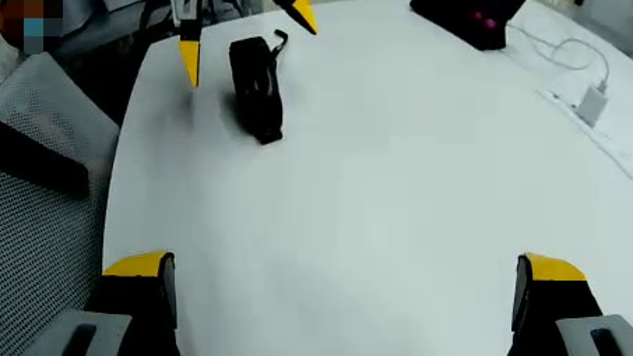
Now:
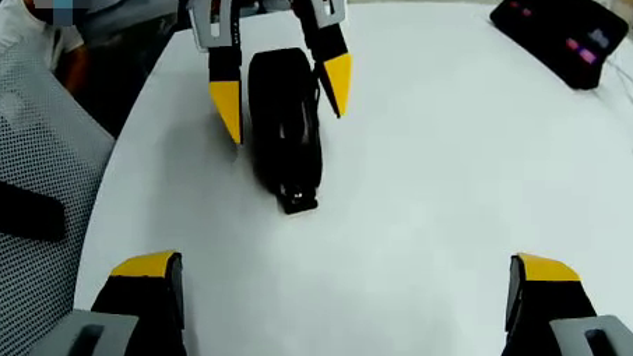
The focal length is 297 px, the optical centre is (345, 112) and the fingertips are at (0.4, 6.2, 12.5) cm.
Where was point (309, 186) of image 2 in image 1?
[275, 127]
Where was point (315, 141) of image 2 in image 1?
[277, 95]
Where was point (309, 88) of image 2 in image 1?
[271, 60]
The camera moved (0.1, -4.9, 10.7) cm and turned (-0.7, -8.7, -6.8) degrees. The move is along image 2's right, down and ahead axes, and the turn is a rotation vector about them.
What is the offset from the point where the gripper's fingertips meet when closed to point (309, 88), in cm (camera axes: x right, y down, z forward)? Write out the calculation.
In image 1: (271, 60)
Lens distortion: too large to triangulate
Depth ≈ 20.0 cm
Right of the camera = (x - centre x) · depth / focal length = (309 - 345) · 20.0 / 297 = -2.4 cm
Down from the camera = (y - centre y) · depth / focal length = (88 - 112) · 20.0 / 297 = -1.6 cm
Offset = (right, down, depth) - fingertips = (-2.4, -1.6, 20.0) - (0.4, 6.2, 12.5) = (-2.8, -7.8, 7.5) cm
Between the fingers? no
